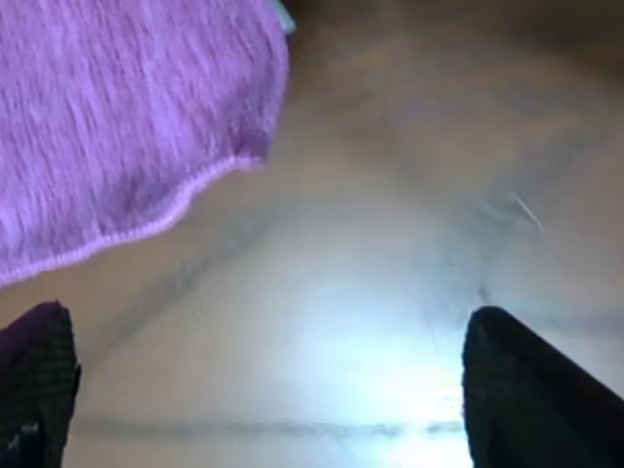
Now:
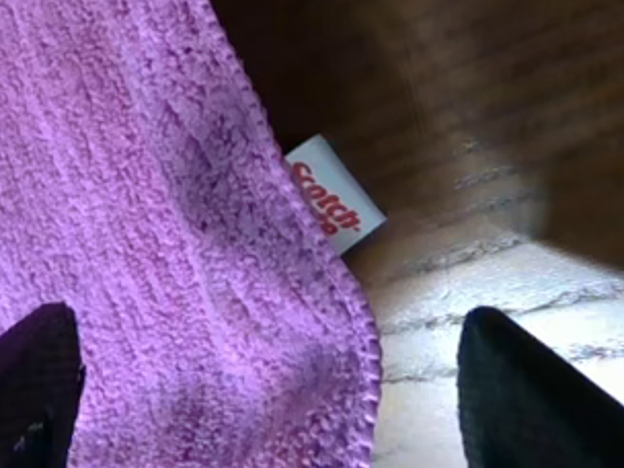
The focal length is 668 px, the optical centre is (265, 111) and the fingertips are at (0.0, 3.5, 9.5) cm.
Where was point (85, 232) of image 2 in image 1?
[56, 52]
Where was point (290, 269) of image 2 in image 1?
[232, 20]
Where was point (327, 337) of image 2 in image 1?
[252, 68]
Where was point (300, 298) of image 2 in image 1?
[236, 40]
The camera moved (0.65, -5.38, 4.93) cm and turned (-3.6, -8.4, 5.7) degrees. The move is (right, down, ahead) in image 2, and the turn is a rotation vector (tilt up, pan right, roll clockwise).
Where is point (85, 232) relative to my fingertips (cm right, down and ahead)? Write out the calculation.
Same point in image 1: (56, 52)
Lens distortion: small
With the camera's turn undone = (56, 52) rotated by (3.6, 8.4, -5.7) degrees = (152, 28)
Disparity in y = 28 − 232 = -204 px
Pixels from centre = 28 − 111 = -83 px
Depth = (focal length × move down − pixels from centre × move ahead) / disparity = (668 × (-5.38) − (-83) × 4.93) / (-204) = (-3593.84 − (-409.19)) / (-204) = -3184.65 / (-204) = 15.6 cm
Right of the camera = (x − centre x) × depth / focal length = (85 − 265) × 15.6 / 668 = -4.2 cm
Down from the camera = (y − centre y) × depth / focal length = (232 − 111) × 15.6 / 668 = 2.8 cm
From the fingertips = (right, down, depth) − fingertips = (-4.2, 2.8, 15.6) − (0.0, 3.5, 9.5) = (-4.2, -0.7, 6.1) cm
Between the fingers? no
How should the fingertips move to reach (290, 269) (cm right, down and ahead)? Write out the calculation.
Same point in image 1: (232, 20)
Lens distortion: small
With the camera's turn undone = (232, 20) rotated by (3.6, 8.4, -5.7) degrees = (319, -25)
Disparity in y = -25 − 269 = -294 px
Pixels from centre = -25 − 111 = -136 px
Depth = (focal length × move down − pixels from centre × move ahead) / disparity = (668 × (-5.38) − (-136) × 4.93) / (-294) = (-3593.84 − (-670.48)) / (-294) = -2923.36 / (-294) = 9.9 cm
Right of the camera = (x − centre x) × depth / focal length = (290 − 265) × 9.9 / 668 = 0.4 cm
Down from the camera = (y − centre y) × depth / focal length = (269 − 111) × 9.9 / 668 = 2.3 cm
From the fingertips = (right, down, depth) − fingertips = (0.4, 2.3, 9.9) − (0.0, 3.5, 9.5) = (0.4, -1.2, 0.4) cm
Between the fingers? maybe
